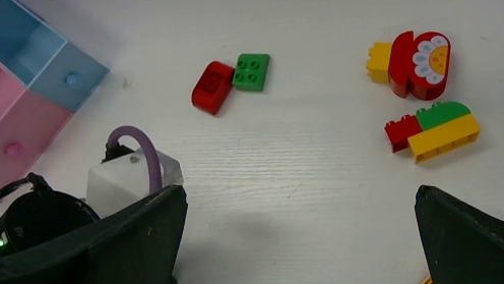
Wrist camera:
lateral gap to the yellow brick: Right by 81 mm.
the red lego horizontal side vs hand: Left.
